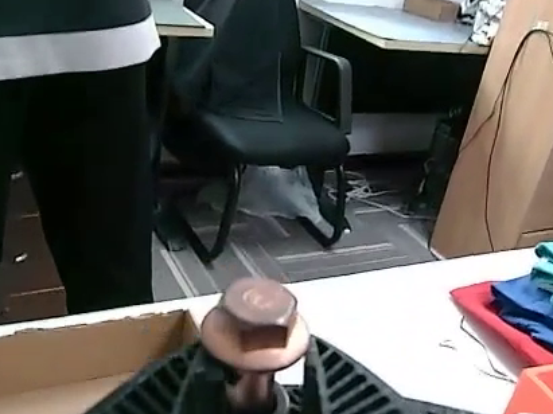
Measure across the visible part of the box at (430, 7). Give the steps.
Real size ≈ 19.6 cm
Endpoints: (403, 0), (458, 14)
Size in pixels = √((458 − 403)² + (14 − 0)²) = 57 px
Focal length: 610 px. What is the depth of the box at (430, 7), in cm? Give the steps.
Depth = focal length × real size / size in pixels = 610 × 19.6 / 57 = 209.8 cm
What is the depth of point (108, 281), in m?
0.989
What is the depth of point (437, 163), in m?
2.128
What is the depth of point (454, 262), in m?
0.645
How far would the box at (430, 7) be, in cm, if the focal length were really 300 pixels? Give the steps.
Depth = focal length × real size / size in pixels = 300 × 19.6 / 57 = 103.2 cm
